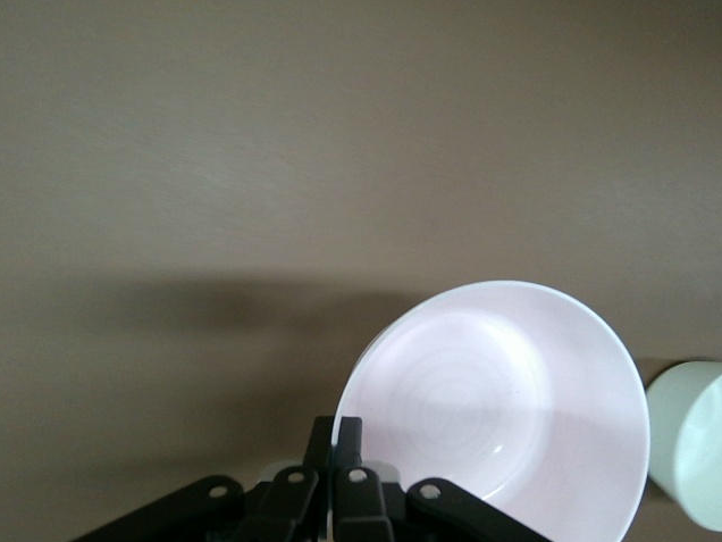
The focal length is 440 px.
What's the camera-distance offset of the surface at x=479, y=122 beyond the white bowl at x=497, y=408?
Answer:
Approx. 7.7 cm.
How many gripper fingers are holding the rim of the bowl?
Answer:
Two gripper fingers are holding the rim.
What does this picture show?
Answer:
A black gripper holds a pale, pinkish-white bowl by its rim above a plain brownish surface, with a pale green cup-like container at the right edge.
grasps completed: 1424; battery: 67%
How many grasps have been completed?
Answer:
1424 grasps
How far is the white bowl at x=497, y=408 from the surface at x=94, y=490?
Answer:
Approx. 21.8 cm.
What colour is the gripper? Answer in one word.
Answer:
Black
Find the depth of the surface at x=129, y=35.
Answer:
Approx. 21.9 cm.
